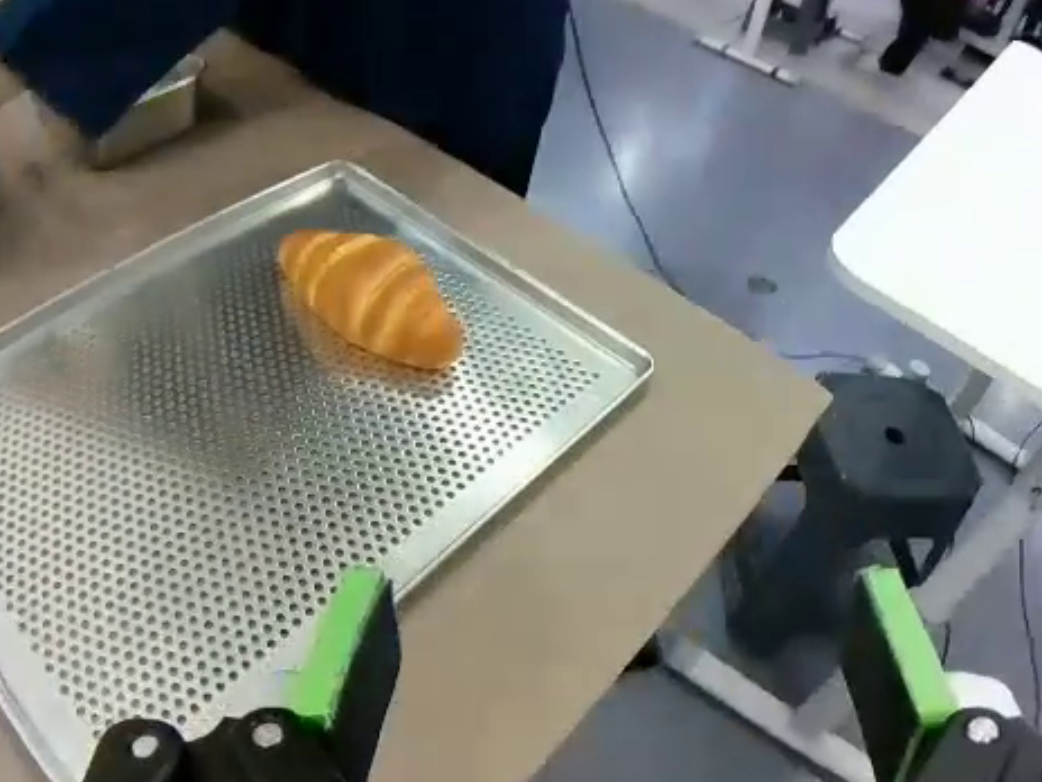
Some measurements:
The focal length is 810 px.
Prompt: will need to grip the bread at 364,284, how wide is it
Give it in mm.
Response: approximately 66 millimetres

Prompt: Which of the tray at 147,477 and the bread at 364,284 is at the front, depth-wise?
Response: the tray

